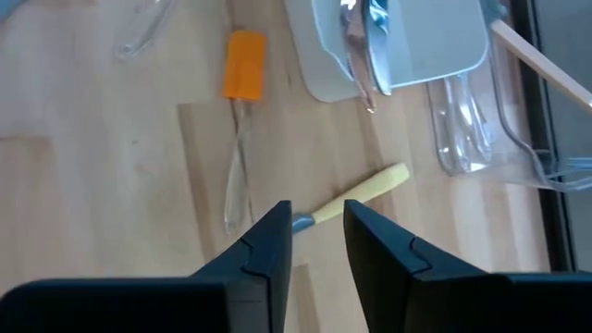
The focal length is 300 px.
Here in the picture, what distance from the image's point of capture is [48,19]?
0.217 m

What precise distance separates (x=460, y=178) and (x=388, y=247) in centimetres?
30.9

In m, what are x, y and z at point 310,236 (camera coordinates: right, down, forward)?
(0.014, 0.066, 0.275)

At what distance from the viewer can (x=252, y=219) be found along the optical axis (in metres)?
0.259

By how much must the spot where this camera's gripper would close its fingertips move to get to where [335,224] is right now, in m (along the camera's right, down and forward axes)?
(0.027, 0.038, 0.174)

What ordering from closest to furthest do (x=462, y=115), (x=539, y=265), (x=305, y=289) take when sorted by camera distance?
(x=305, y=289)
(x=462, y=115)
(x=539, y=265)

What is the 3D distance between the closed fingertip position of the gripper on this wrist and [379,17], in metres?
0.162

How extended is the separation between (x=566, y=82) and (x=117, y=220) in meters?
0.415

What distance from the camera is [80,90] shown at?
0.222 metres

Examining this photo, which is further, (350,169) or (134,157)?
(350,169)

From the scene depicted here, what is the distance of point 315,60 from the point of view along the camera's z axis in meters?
0.241

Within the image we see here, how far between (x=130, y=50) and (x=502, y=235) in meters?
0.428

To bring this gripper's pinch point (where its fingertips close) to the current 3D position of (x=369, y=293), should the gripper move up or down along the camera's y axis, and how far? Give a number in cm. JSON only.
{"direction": "down", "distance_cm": 1.7}

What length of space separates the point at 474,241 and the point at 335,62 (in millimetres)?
269

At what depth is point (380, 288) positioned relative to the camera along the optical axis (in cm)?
7.6

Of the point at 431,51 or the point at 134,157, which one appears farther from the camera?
the point at 431,51

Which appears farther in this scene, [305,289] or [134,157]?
[305,289]

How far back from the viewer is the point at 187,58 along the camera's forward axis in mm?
247

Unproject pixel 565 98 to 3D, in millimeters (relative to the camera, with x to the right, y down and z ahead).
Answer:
(322, -78, 355)

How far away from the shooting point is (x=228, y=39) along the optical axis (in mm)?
258

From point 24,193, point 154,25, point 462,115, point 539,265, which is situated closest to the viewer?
point 24,193

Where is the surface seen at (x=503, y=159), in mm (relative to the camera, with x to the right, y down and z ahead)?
(249, -6, 357)

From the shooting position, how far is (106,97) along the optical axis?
0.227 meters

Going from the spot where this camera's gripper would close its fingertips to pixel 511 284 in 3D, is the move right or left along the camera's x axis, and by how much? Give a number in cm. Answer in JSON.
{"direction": "right", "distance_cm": 1.7}

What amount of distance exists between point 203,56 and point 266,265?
23.0cm

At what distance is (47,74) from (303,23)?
0.197 m

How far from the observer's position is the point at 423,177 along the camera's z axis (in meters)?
0.319
